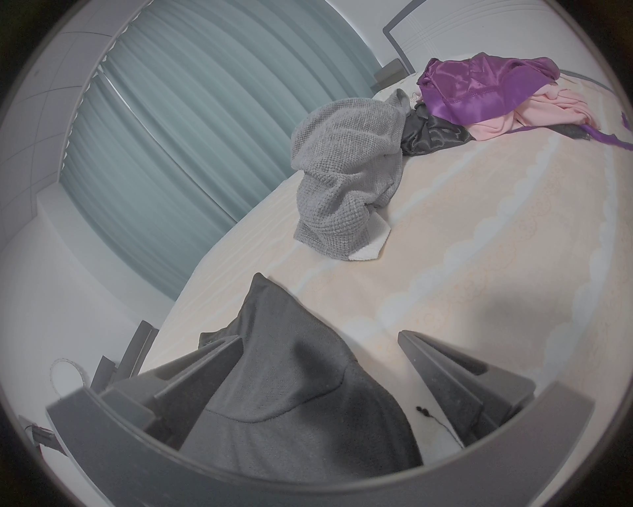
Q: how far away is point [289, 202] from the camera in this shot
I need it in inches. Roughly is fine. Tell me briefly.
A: Close to 18 in.
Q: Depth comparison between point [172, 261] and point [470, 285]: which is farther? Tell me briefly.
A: The farther one is point [172, 261].
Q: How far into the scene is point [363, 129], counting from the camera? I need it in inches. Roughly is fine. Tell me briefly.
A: About 7 in from the camera.
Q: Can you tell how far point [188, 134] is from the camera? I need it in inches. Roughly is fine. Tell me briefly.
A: Its depth is about 37 in.
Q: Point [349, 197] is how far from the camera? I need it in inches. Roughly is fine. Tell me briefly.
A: 5 in.
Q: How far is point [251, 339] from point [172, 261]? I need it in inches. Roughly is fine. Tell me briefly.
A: Looks like 82 in.
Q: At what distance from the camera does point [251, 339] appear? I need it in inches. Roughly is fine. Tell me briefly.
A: Close to 6 in.
